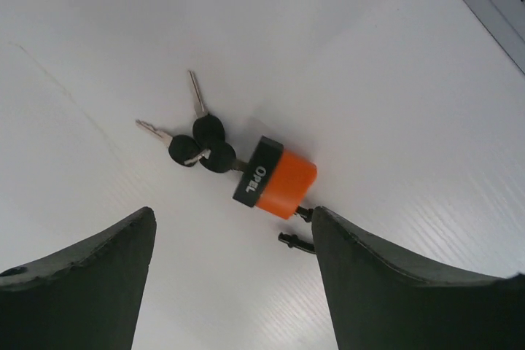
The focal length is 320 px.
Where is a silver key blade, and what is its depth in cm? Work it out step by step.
Position in the image: (154, 131)
Opposite edges: (138, 119), (170, 142)
Apparent size = √((170 − 138)² + (142 − 119)²) = 39 px
Actual size ≈ 2.9 cm
Depth = focal length × actual size ÷ apparent size = 320 × 2.9 ÷ 39 = 23.8 cm
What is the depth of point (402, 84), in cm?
18.3
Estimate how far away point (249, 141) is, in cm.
21.7
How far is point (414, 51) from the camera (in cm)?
17.5
